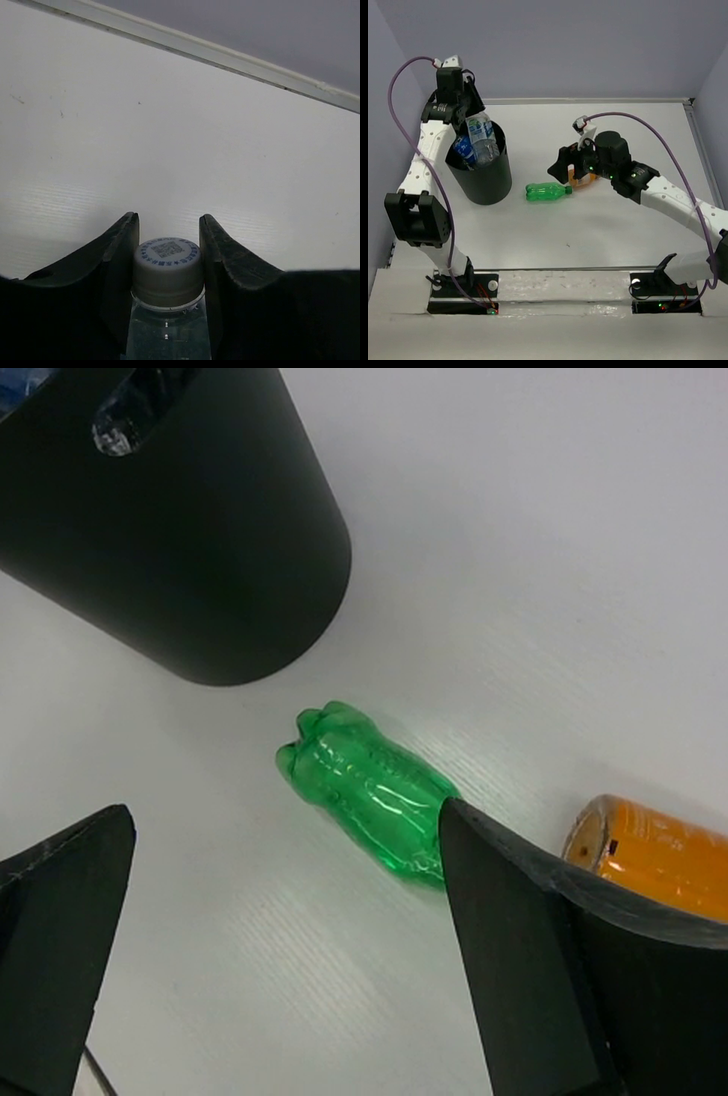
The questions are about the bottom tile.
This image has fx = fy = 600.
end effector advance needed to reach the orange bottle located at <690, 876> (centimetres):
3.2
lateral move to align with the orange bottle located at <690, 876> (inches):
6.5 right
